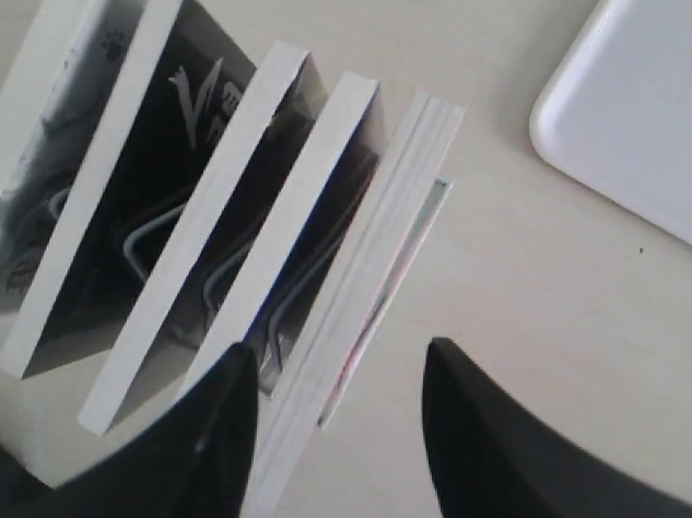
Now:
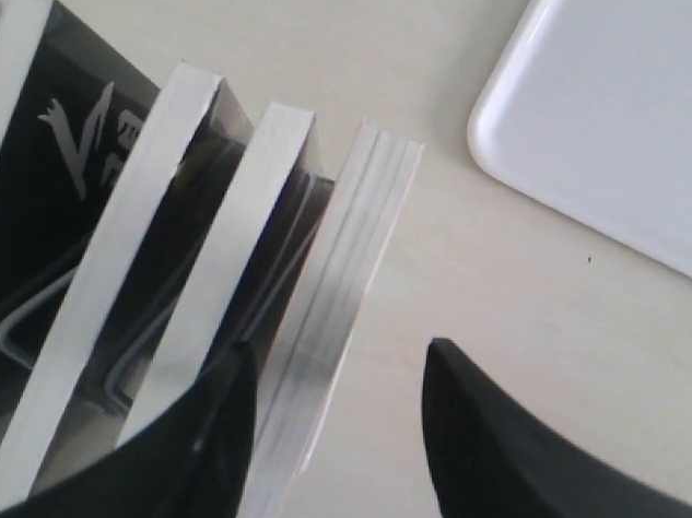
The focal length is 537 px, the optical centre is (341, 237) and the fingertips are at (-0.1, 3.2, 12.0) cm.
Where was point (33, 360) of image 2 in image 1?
[147, 275]
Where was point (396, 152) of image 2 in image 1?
[441, 115]
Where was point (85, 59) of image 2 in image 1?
[204, 40]
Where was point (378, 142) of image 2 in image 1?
[428, 106]
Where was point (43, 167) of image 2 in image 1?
[167, 119]
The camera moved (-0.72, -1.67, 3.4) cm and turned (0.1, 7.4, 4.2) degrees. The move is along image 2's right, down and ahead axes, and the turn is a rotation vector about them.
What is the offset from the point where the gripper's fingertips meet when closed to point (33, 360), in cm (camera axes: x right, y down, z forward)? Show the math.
In image 1: (147, 275)
Lens distortion: small
Without the rotation = (147, 275) rotated by (-0.1, -7.4, -4.2) degrees = (68, 296)
Parallax in y = 296 - 360 = -64 px
Pixels from centre = 296 - 237 = 59 px
Depth = (focal length * move down - pixels from centre * move ahead) / parallax = (537 * (-1.67) - 59 * 3.4) / (-64) = (-896.79 - 200.6) / (-64) = -1097.39 / (-64) = 17.1 cm
Right of the camera ~ -9.6 cm
Down from the camera ~ 3.9 cm
From the fingertips = (right, down, depth) - fingertips = (-9.6, 3.9, 17.1) - (-0.1, 3.2, 12.0) = (-9.5, 0.7, 5.1) cm
Would closing now pinch that exact spot? no
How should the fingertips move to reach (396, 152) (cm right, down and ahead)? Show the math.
In image 1: (441, 115)
Lens distortion: small
Without the rotation = (441, 115) rotated by (-0.1, -7.4, -4.2) degrees = (362, 113)
Parallax in y = 113 - 152 = -39 px
Pixels from centre = 113 - 237 = -124 px
Depth = (focal length * move down - pixels from centre * move ahead) / parallax = (537 * (-1.67) - (-124) * 3.4) / (-39) = (-896.79 - (-421.6)) / (-39) = -475.19 / (-39) = 12.2 cm
Right of the camera = (x - centre x) * depth / focal length = (396 - 341) * 12.2 / 537 = 1.2 cm
Down from the camera = (y - centre y) * depth / focal length = (152 - 237) * 12.2 / 537 = -1.9 cm
From the fingertips = (right, down, depth) - fingertips = (1.2, -1.9, 12.2) - (-0.1, 3.2, 12.0) = (1.3, -5.1, 0.2) cm
Would closing now pinch that exact spot? no
